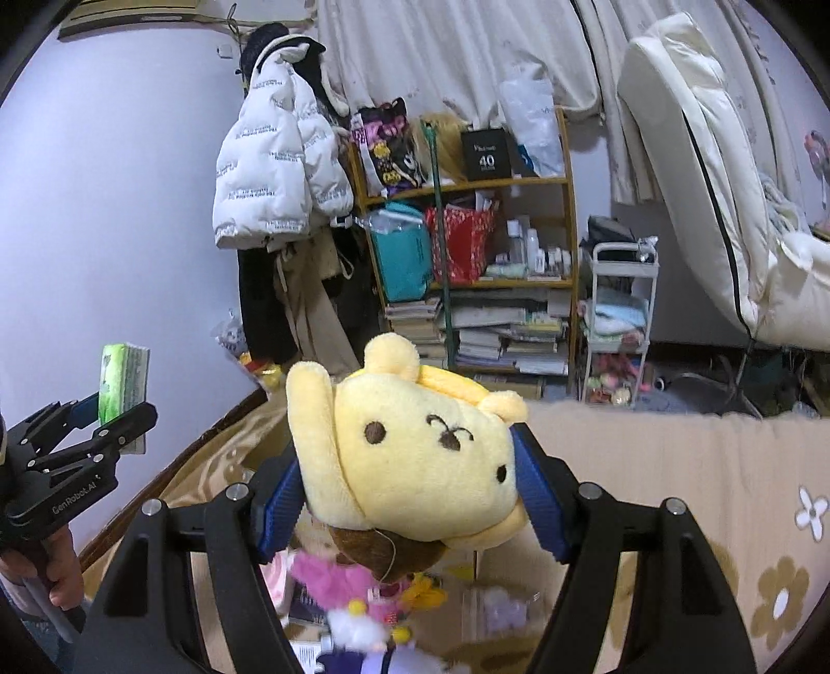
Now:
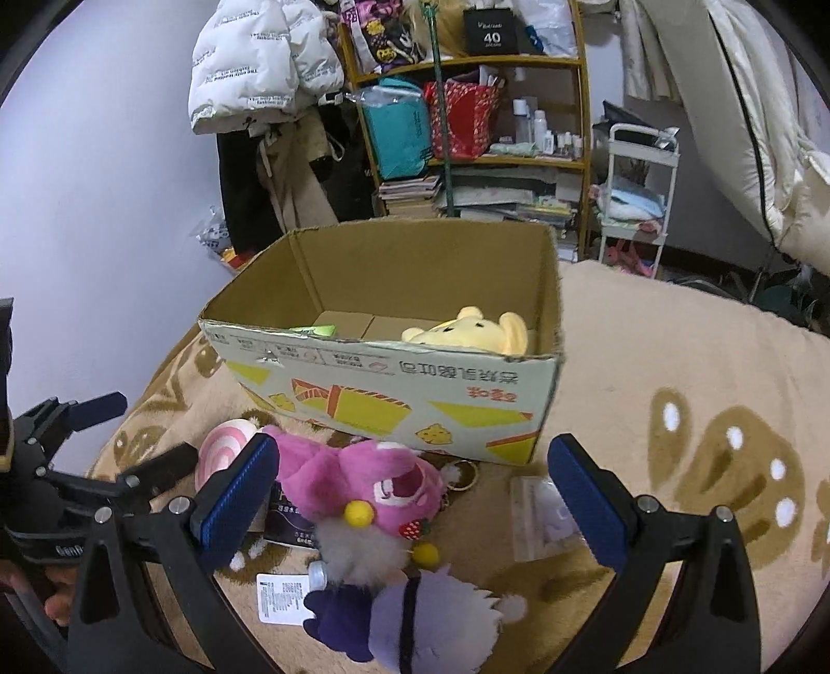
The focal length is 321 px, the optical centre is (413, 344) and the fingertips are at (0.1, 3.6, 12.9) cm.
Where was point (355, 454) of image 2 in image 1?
[356, 571]
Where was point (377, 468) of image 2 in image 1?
[370, 580]
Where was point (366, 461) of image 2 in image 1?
[363, 576]
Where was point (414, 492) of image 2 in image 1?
[394, 594]
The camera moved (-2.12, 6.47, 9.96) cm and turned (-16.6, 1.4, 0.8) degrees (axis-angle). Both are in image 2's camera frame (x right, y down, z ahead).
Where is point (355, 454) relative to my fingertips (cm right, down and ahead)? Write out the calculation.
Same point in image 1: (356, 571)
Lens distortion: too large to triangulate
Depth by eye ≈ 16.5 cm
Right of the camera ≈ -3.2 cm
Down from the camera ≈ 6.0 cm
From the fingertips = (right, down, depth) − fingertips = (-3.2, 6.0, 16.5) − (0.1, 3.6, 12.9) = (-3.3, 2.4, 3.6) cm
Would the fingertips close on that exact spot? no
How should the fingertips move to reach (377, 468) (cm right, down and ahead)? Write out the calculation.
Same point in image 1: (370, 580)
Lens distortion: too large to triangulate
Depth by eye ≈ 16.1 cm
Right of the camera ≈ -1.9 cm
Down from the camera ≈ 6.6 cm
From the fingertips = (right, down, depth) − fingertips = (-1.9, 6.6, 16.1) − (0.1, 3.6, 12.9) = (-2.0, 3.0, 3.2) cm
Would the fingertips close on that exact spot? no
